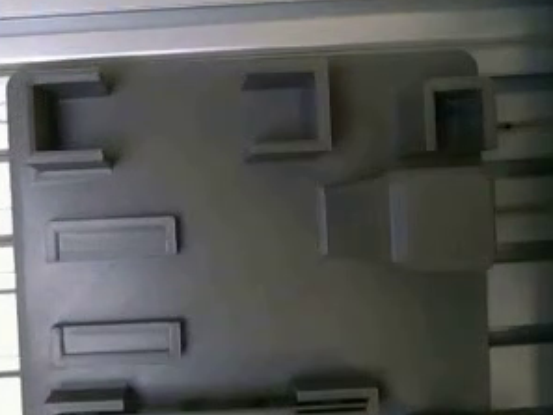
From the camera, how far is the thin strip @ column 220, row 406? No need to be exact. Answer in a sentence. Looking through the camera, the thin strip @ column 220, row 406 is about 13 inches away.
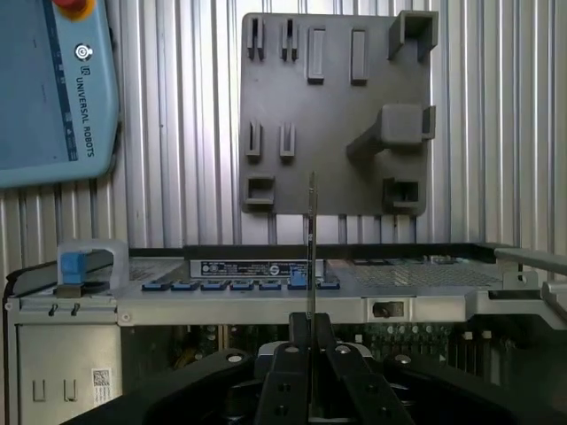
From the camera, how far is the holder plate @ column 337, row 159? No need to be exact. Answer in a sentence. Looking through the camera, the holder plate @ column 337, row 159 is about 15 inches away.
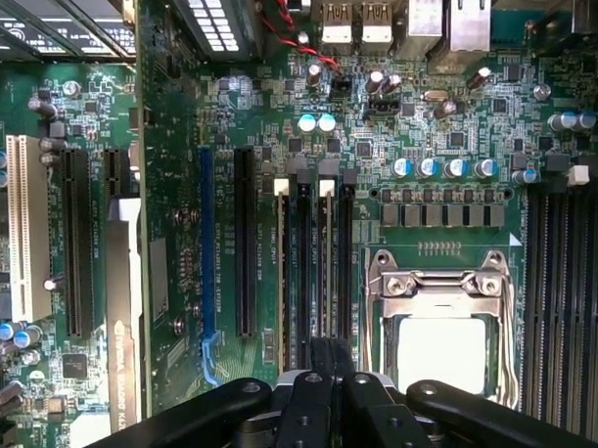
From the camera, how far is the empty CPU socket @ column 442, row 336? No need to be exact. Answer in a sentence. Looking through the camera, the empty CPU socket @ column 442, row 336 is about 7 inches away.
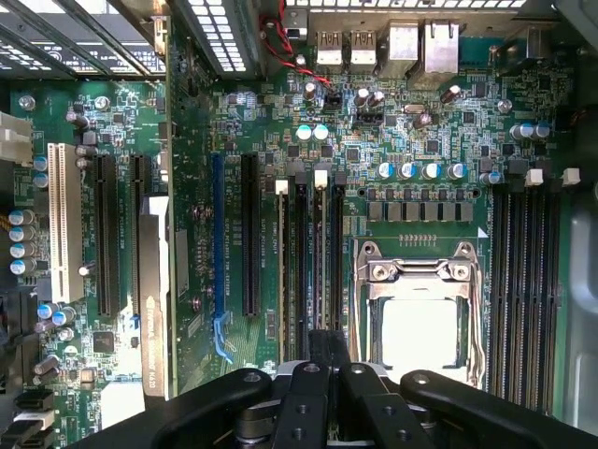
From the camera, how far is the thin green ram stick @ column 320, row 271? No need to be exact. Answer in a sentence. Looking through the camera, the thin green ram stick @ column 320, row 271 is about 8 inches away.
